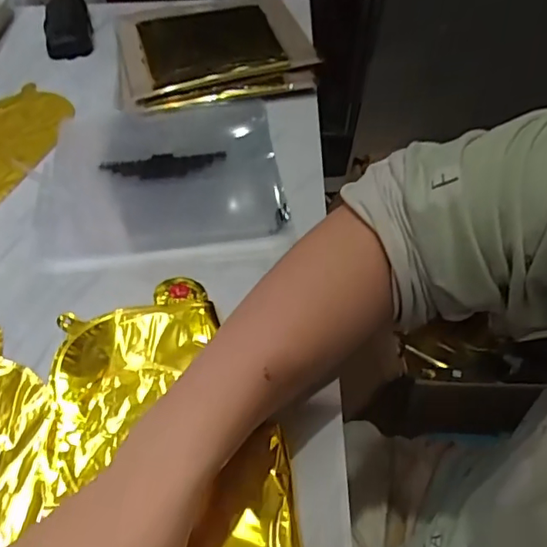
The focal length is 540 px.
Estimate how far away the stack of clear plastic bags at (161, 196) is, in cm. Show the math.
Edges: (34, 219), (281, 176)
True size ≈ 22.5 cm
Apparent size = √((281 - 34)² + (219 - 176)²) = 251 px
Distance from the camera = focal length × true size / apparent size = 540 × 22.5 / 251 = 48.4 cm
